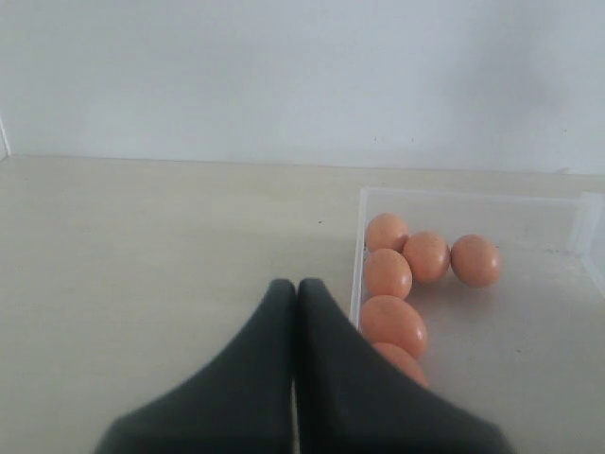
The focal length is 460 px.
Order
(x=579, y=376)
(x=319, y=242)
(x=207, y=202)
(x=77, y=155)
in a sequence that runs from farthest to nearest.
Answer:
(x=77, y=155), (x=207, y=202), (x=319, y=242), (x=579, y=376)

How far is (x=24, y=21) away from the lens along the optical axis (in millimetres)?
627

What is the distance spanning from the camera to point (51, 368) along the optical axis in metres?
0.36

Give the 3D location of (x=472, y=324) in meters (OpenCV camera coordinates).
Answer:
(0.144, 0.100, 0.394)

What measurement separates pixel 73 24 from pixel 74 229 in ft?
0.93

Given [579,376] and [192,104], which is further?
[192,104]

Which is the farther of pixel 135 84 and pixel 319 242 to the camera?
pixel 135 84

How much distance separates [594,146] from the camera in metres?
0.65

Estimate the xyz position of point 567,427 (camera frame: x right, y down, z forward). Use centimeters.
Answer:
(17.6, 14.5, 30.9)

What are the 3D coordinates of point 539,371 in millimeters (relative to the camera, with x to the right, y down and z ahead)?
(177, 123, 349)

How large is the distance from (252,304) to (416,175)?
0.39 metres

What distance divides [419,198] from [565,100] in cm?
30.8

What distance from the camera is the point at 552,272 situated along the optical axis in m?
0.46

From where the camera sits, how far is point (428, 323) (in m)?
0.39

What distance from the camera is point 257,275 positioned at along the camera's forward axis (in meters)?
0.45

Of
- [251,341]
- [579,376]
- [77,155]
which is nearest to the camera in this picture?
[251,341]

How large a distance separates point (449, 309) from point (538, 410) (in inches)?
4.20

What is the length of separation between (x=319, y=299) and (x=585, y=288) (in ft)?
1.39

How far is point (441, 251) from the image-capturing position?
0.42 meters

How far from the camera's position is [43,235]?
52.4 cm

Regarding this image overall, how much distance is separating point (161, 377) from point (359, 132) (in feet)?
1.43

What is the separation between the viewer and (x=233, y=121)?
0.68 metres

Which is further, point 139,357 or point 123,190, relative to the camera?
point 123,190
